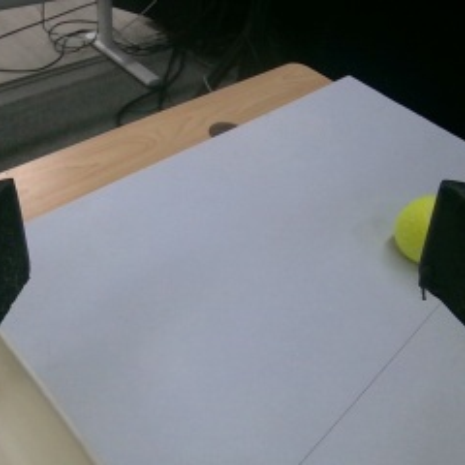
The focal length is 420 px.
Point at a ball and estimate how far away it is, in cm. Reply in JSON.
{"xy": [411, 227], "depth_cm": 38.4}
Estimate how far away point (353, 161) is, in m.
0.52
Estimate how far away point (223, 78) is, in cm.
163.4
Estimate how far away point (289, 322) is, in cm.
35.2
